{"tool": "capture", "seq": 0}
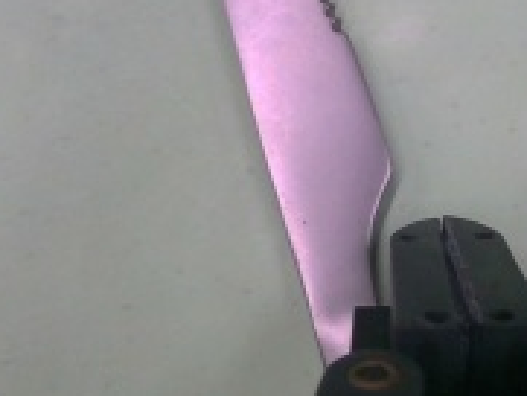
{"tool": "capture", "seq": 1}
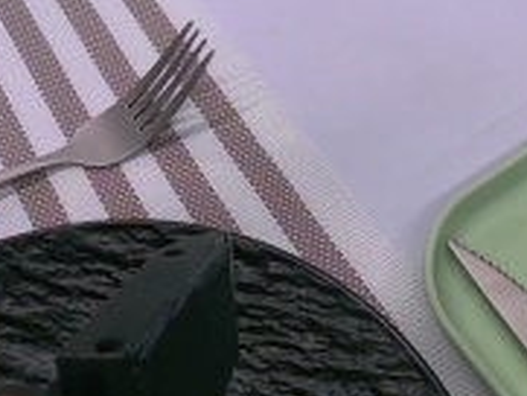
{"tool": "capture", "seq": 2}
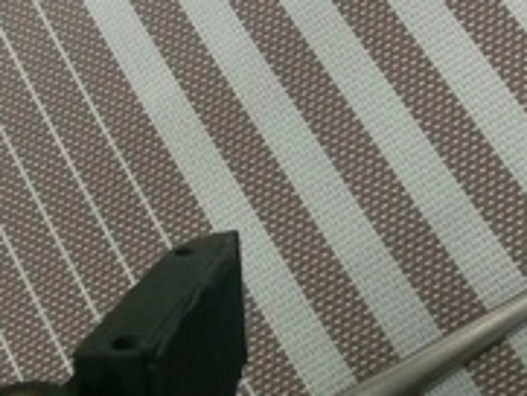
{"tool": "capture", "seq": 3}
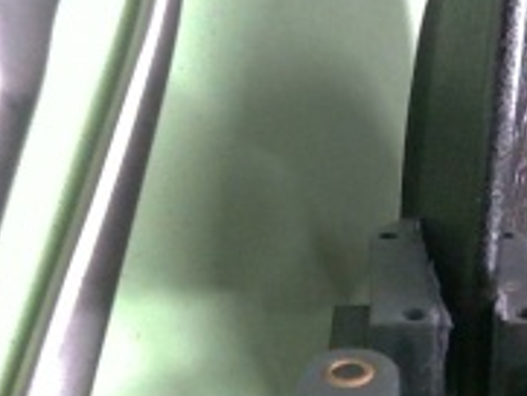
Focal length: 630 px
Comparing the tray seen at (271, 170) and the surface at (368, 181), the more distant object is the surface at (368, 181).
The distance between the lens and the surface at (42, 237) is eight centimetres.
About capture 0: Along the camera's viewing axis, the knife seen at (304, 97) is twelve centimetres out.
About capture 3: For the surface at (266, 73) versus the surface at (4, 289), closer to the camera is the surface at (4, 289).
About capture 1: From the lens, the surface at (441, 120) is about twenty-three centimetres away.
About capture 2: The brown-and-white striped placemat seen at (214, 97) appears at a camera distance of eighteen centimetres.
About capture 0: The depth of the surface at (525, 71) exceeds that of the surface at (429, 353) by four centimetres.
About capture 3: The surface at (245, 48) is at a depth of thirteen centimetres.
